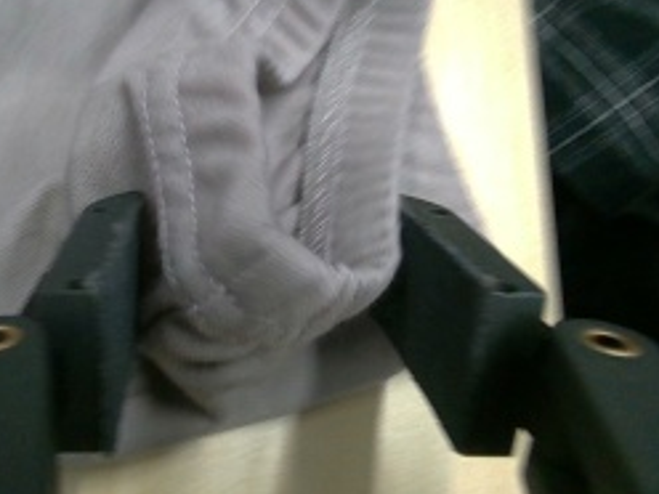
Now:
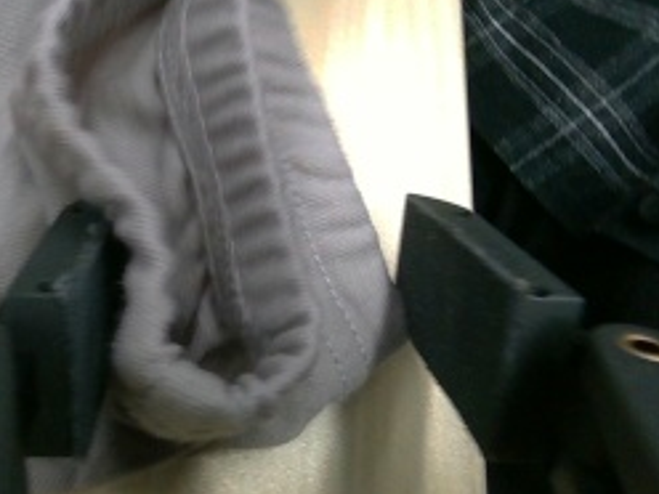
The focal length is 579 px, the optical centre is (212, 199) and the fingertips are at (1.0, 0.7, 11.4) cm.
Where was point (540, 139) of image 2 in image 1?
[575, 128]
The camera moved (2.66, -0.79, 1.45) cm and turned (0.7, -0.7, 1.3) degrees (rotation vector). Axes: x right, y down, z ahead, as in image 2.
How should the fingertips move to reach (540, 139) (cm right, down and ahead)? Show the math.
In image 1: (575, 128)
Lens distortion: small
Corrected for the turn = (575, 128) rotated by (-0.7, 0.7, -1.3) degrees = (583, 126)
Shift in x = 583 - 540 = 43 px
Pixels from centre = 583 - 212 = 371 px
Depth = (focal length · move right - pixels from centre · move ahead) / shift = (579 · 2.66 - 371 · 1.45) / 43 = (1540.14 - 537.95) / 43 = 1002.19 / 43 = 23.3 cm
Right of the camera = (x - centre x) · depth / focal length = (540 - 212) · 23.3 / 579 = 13.2 cm
Down from the camera = (y - centre y) · depth / focal length = (139 - 199) · 23.3 / 579 = -2.4 cm
From the fingertips = (right, down, depth) - fingertips = (13.2, -2.4, 23.3) - (1.0, 0.7, 11.4) = (12.2, -3.1, 11.9) cm
Between the fingers? no
